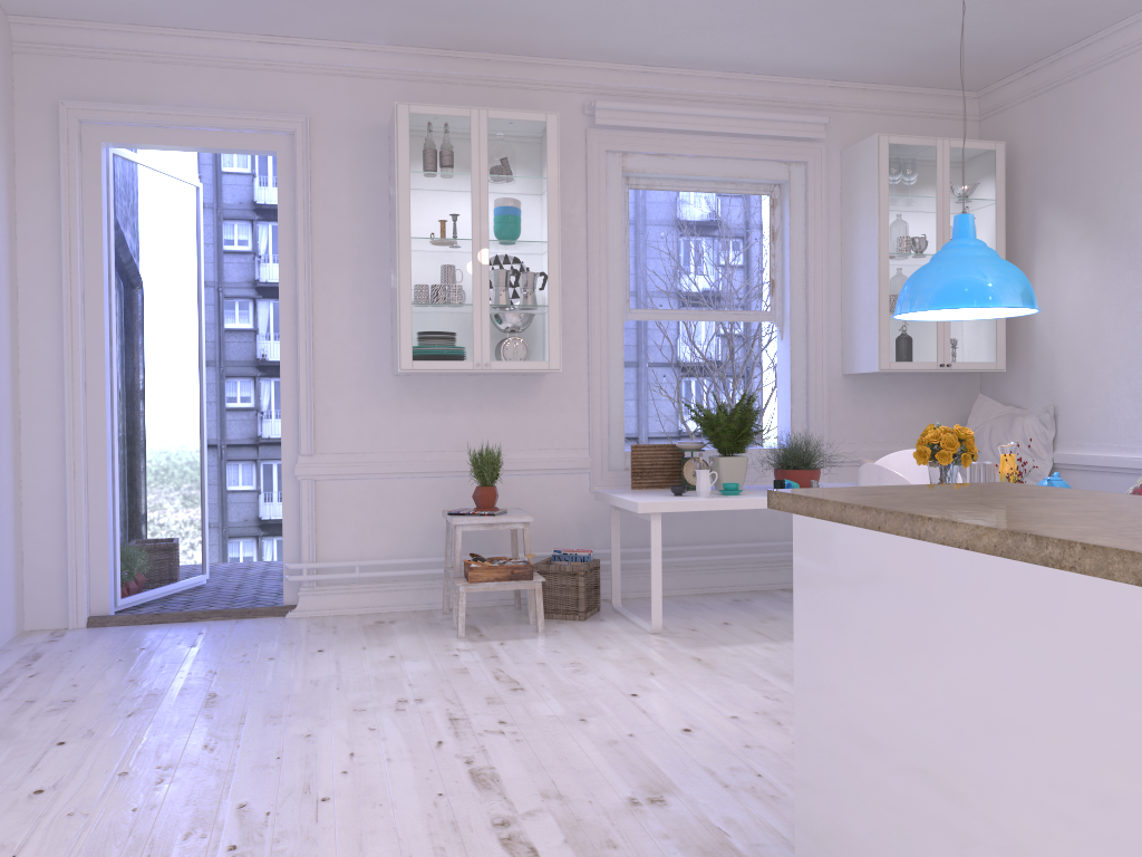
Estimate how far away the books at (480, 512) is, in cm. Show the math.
Edge pixels: (446, 512), (507, 512)
Real size ≈ 29.8 cm
Apparent size = 507 - 446 = 61 px
Focal length ≈ 990 px
Depth = focal length · real size / apparent size = 990 · 29.8 / 61 = 483.6 cm
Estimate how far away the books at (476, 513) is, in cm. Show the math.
Edge pixels: (446, 513), (507, 513)
Real size ≈ 30.0 cm
Apparent size = 507 - 446 = 61 px
Depth = focal length · real size / apparent size = 990 · 30.0 / 61 = 486.9 cm
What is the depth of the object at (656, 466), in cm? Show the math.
Edge pixels: (630, 466), (681, 466)
Real size ≈ 27.2 cm
Apparent size = 681 - 630 = 51 px
Depth = focal length · real size / apparent size = 990 · 27.2 / 51 = 528.0 cm
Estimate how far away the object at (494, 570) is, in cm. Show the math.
Edge pixels: (464, 568), (533, 568)
Real size ≈ 32.7 cm
Apparent size = 533 - 464 = 69 px
Depth = focal length · real size / apparent size = 990 · 32.7 / 69 = 469.2 cm
